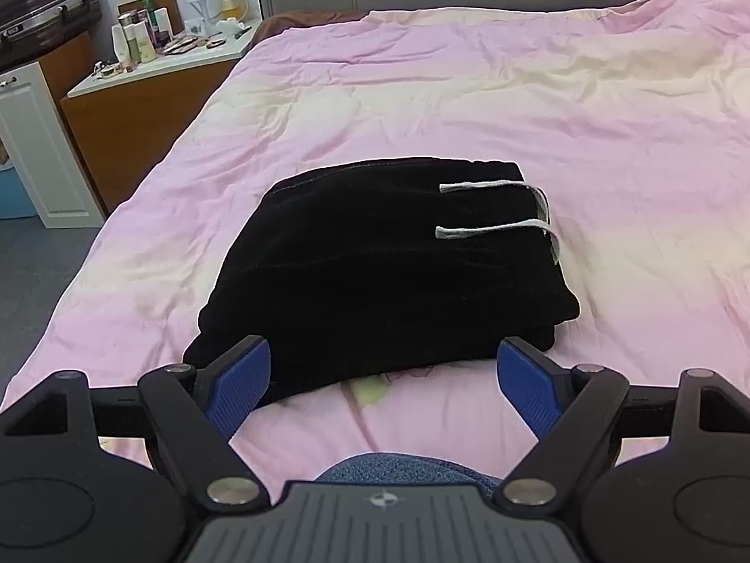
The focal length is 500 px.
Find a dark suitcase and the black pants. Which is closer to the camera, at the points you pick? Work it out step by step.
Dark suitcase: at (29, 16), depth ≈ 133.5 cm
Black pants: at (381, 273), depth ≈ 45.1 cm
Depths: 45.1 < 133.5
Closer: black pants
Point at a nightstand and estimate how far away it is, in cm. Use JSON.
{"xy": [144, 97], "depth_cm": 144.9}
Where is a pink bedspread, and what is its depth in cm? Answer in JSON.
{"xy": [617, 124], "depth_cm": 72.6}
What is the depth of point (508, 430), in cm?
37.1
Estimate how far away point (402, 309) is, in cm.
43.3
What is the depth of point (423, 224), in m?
0.499
